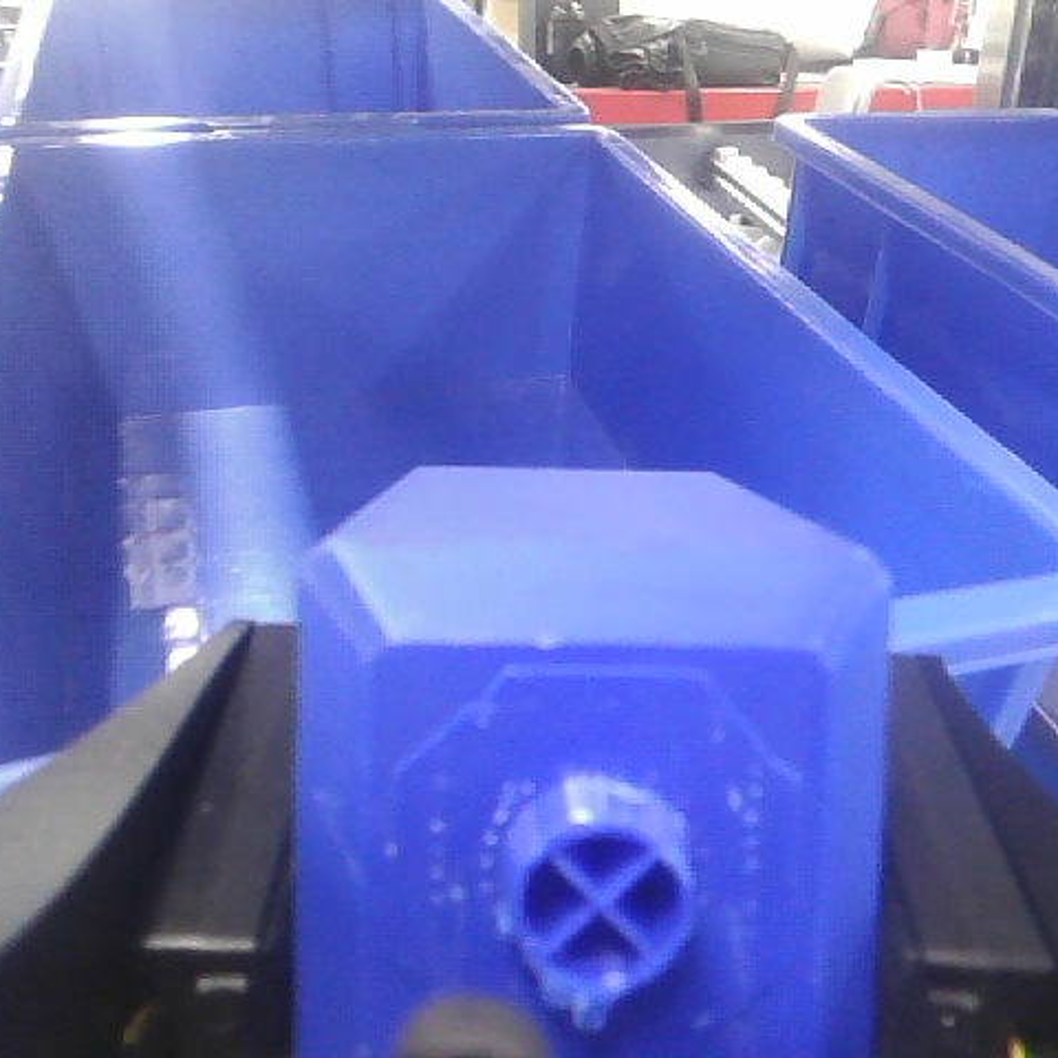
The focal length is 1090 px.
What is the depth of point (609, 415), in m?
0.675
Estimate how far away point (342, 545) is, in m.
0.084
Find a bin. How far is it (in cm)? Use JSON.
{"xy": [150, 65], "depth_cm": 95.8}
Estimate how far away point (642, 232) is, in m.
0.602
